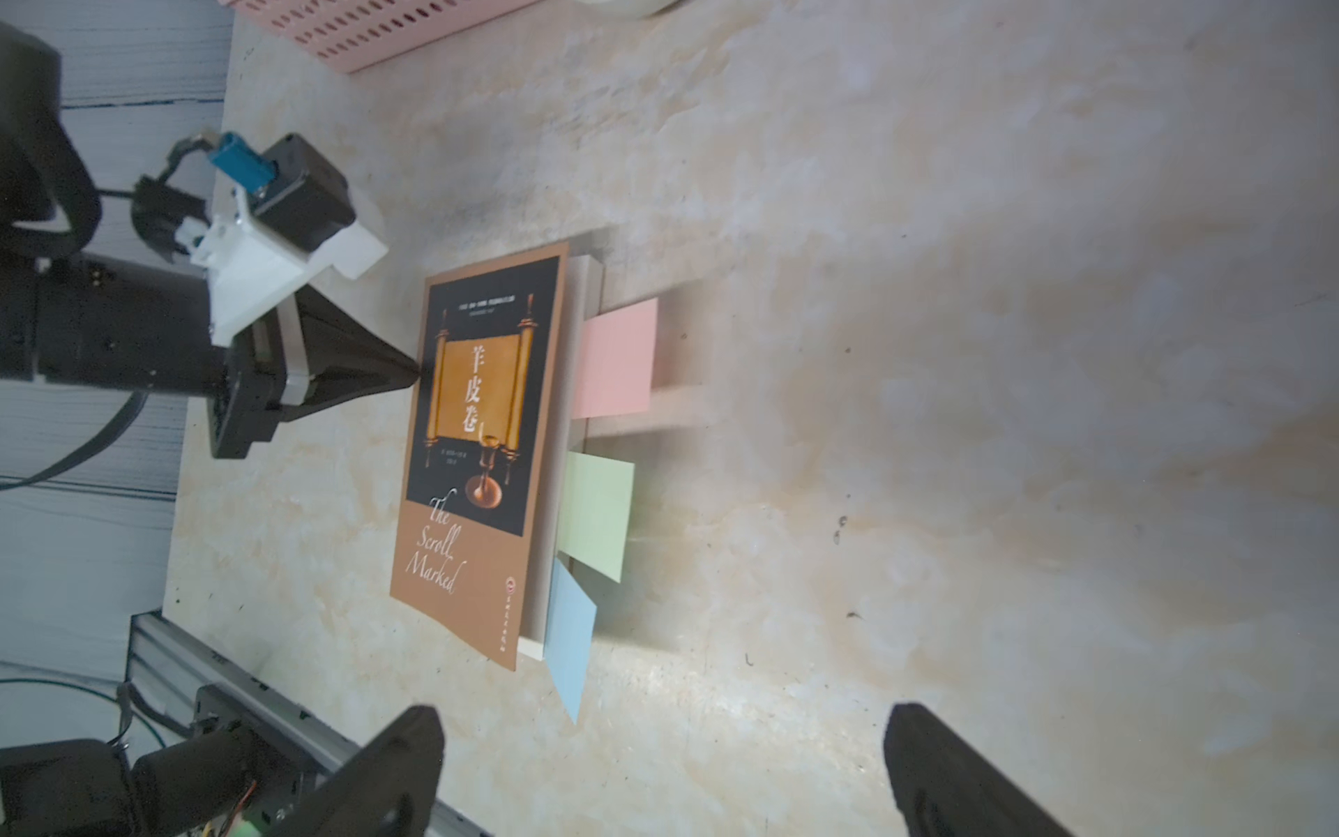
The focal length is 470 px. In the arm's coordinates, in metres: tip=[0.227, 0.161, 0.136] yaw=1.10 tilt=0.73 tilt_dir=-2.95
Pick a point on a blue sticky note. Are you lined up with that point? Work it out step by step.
Blue sticky note: pixel (569, 632)
Spot straight below the gripper: (804, 585)
Gap right in the picture ~ -0.107 m
Gap up in the picture ~ -0.028 m
Picture right, in the arm's axes = (cos(yaw), sin(yaw)) = (cos(1.10), sin(1.10)) = (0.454, 0.891)
Picture up, in the arm's axes = (-sin(yaw), cos(yaw)) = (-0.891, 0.454)
Move = gap right * picture right + gap up * picture up = -0.107 * (0.454, 0.891) + (-0.028) * (-0.891, 0.454) = (-0.024, -0.108) m
New position = tip + move = (0.227, 0.161) + (-0.024, -0.108) = (0.203, 0.053) m
Distance to move = sqrt((-0.024)**2 + (-0.108)**2) = 0.111 m
Lined up (within 0.02 m)? 0.111 >= 0.02, so no
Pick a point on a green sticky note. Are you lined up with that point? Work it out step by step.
Green sticky note: pixel (597, 480)
Spot straight below the gripper: (804, 585)
Gap right in the picture ~ -0.100 m
Gap up in the picture ~ 0.041 m
Picture right, in the arm's axes = (cos(yaw), sin(yaw)) = (cos(1.10), sin(1.10)) = (0.454, 0.891)
Picture up, in the arm's axes = (-sin(yaw), cos(yaw)) = (-0.891, 0.454)
Move = gap right * picture right + gap up * picture up = -0.100 * (0.454, 0.891) + 0.041 * (-0.891, 0.454) = (-0.082, -0.070) m
New position = tip + move = (0.227, 0.161) + (-0.082, -0.070) = (0.145, 0.091) m
Distance to move = sqrt((-0.082)**2 + (-0.070)**2) = 0.108 m
Lined up (within 0.02 m)? 0.108 >= 0.02, so no
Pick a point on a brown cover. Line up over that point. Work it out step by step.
Brown cover: pixel (481, 405)
Spot straight below the gripper: (804, 585)
Gap right in the picture ~ -0.170 m
Gap up in the picture ~ 0.081 m
Picture right, in the arm's axes = (cos(yaw), sin(yaw)) = (cos(1.10), sin(1.10)) = (0.454, 0.891)
Picture up, in the arm's axes = (-sin(yaw), cos(yaw)) = (-0.891, 0.454)
Move = gap right * picture right + gap up * picture up = -0.170 * (0.454, 0.891) + 0.081 * (-0.891, 0.454) = (-0.149, -0.115) m
New position = tip + move = (0.227, 0.161) + (-0.149, -0.115) = (0.078, 0.046) m
Distance to move = sqrt((-0.149)**2 + (-0.115)**2) = 0.188 m
Lined up before the move (within 0.02 m)? 0.188 >= 0.02, so no
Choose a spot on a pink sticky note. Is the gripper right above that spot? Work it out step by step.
Pink sticky note: pixel (616, 356)
Spot straight below the gripper: (804, 585)
Gap right in the picture ~ -0.092 m
Gap up in the picture ~ 0.102 m
Picture right, in the arm's axes = (cos(yaw), sin(yaw)) = (cos(1.10), sin(1.10)) = (0.454, 0.891)
Picture up, in the arm's axes = (-sin(yaw), cos(yaw)) = (-0.891, 0.454)
Move = gap right * picture right + gap up * picture up = -0.092 * (0.454, 0.891) + 0.102 * (-0.891, 0.454) = (-0.133, -0.036) m
New position = tip + move = (0.227, 0.161) + (-0.133, -0.036) = (0.094, 0.125) m
Distance to move = sqrt((-0.133)**2 + (-0.036)**2) = 0.138 m
Lined up (within 0.02 m)? 0.138 >= 0.02, so no
